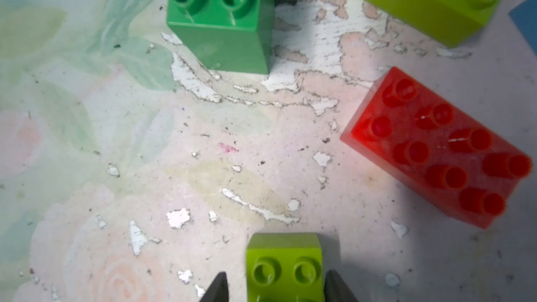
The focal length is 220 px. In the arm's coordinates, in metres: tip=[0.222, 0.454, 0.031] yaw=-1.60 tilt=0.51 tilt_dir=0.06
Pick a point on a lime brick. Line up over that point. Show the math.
Lime brick: pixel (283, 257)
Spot straight below the gripper: (273, 280)
Gap right in the picture ≈ 0.004 m
Gap up in the picture ≈ 0.011 m
Picture right, in the arm's axes = (cos(yaw), sin(yaw)) = (cos(-1.60), sin(-1.60)) = (-0.029, -1.000)
Picture up, in the arm's axes = (-sin(yaw), cos(yaw)) = (1.000, -0.029)
Move = gap right × picture right + gap up × picture up = 0.004 × (-0.029, -1.000) + 0.011 × (1.000, -0.029) = (0.011, -0.004) m
New position = tip + move = (0.222, 0.454) + (0.011, -0.004) = (0.233, 0.450) m
Length of the move = √(0.011² + (-0.004)²) = 0.012 m
Lined up before the move (within 0.02 m)? 0.012 < 0.02, so yes
